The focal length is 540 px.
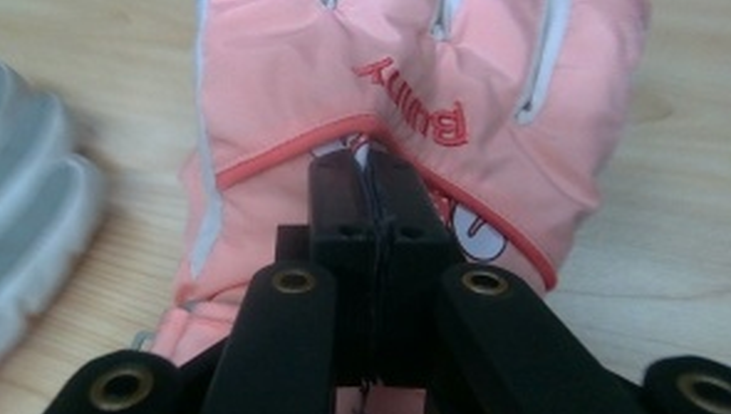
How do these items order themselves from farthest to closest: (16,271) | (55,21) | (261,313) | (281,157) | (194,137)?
(55,21)
(194,137)
(16,271)
(281,157)
(261,313)

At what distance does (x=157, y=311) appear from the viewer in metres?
0.180

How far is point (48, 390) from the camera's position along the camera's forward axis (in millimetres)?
170

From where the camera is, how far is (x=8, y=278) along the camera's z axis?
15.9 cm

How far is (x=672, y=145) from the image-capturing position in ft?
0.648

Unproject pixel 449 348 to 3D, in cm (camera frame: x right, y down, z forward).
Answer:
(1.0, 1.8, 7.1)

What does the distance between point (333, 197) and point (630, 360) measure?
0.403 feet

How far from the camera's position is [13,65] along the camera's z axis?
0.229 m

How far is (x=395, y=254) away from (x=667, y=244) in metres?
0.139

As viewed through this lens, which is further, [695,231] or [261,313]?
[695,231]

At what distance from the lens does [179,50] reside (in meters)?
0.227

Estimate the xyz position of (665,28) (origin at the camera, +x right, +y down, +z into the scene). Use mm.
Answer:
(115, -70, 218)

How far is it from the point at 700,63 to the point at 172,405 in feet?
0.736

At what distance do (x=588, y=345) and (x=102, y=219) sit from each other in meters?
0.171

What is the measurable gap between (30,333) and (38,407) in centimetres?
2.6

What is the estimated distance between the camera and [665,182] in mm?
192

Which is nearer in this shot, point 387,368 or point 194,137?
point 387,368

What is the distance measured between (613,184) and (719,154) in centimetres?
3.7

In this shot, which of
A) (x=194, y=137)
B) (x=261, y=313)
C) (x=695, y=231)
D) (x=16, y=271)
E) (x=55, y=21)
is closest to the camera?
(x=261, y=313)

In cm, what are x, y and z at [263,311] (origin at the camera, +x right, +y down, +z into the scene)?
(-1.3, 1.3, 6.7)

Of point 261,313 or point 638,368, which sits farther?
point 638,368

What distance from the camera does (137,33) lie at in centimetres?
23.3

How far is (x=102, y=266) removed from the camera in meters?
0.187
